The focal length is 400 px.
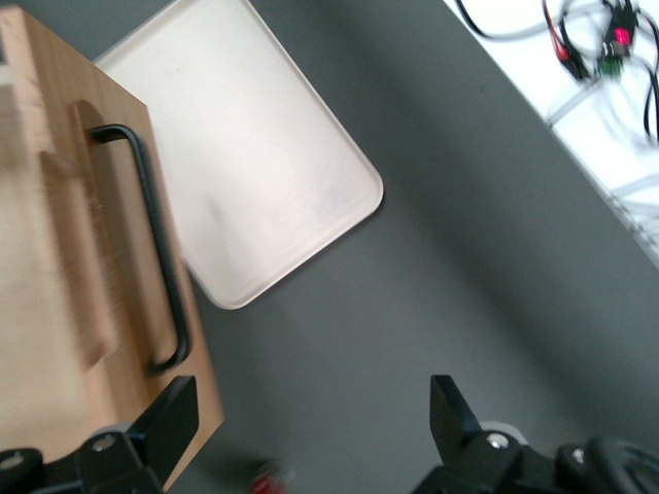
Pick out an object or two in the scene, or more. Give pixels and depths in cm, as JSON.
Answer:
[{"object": "handle", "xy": [162, 242], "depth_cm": 29.0}]

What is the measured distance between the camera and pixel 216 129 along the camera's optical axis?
0.531m

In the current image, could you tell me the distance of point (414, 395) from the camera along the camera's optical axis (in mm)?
516

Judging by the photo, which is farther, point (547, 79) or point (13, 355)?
point (547, 79)

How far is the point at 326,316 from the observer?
523mm

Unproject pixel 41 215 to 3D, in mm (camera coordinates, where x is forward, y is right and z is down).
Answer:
(231, -172, -19)

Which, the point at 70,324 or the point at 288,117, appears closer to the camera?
the point at 70,324

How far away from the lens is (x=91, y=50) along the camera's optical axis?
1.768ft

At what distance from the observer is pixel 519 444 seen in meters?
0.095

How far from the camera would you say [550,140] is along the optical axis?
0.505m

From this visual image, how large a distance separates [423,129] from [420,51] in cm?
10.1

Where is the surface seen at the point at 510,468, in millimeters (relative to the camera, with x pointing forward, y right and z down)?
(86, 38, 48)

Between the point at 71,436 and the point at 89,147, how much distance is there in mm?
204

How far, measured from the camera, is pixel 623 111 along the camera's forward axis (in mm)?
499

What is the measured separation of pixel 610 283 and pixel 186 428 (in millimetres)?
546

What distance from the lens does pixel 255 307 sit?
52.8 cm

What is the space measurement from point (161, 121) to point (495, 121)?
1.456 feet

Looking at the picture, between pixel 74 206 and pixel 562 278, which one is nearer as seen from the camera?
pixel 74 206
